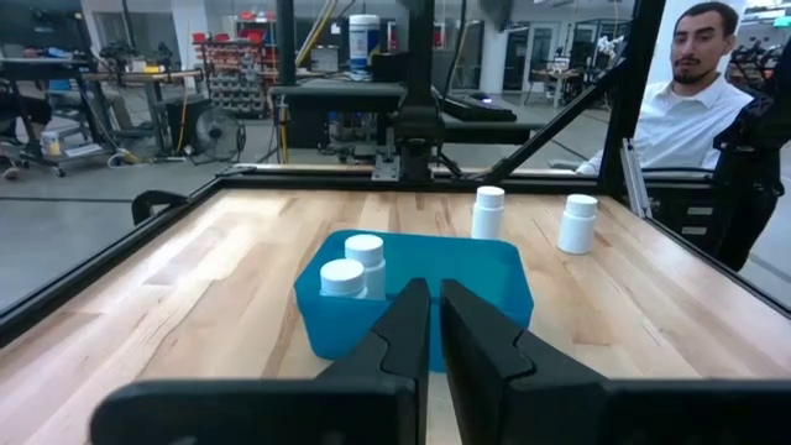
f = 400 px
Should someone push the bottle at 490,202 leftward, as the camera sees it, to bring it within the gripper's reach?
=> yes
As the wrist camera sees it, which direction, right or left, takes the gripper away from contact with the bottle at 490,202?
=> left
